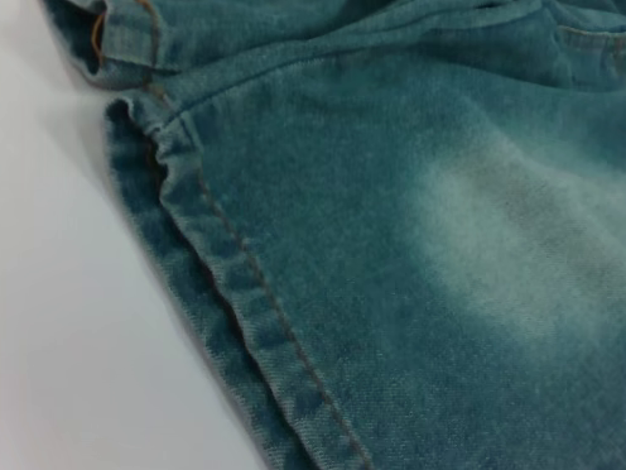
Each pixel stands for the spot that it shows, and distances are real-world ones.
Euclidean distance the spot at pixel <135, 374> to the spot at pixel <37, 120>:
7.4cm
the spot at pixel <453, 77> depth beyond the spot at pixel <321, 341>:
8.1cm
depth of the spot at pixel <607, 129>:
35.2cm
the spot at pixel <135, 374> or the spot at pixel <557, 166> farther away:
the spot at pixel <557, 166>
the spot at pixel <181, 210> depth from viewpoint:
20.6cm
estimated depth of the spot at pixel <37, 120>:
20.4cm
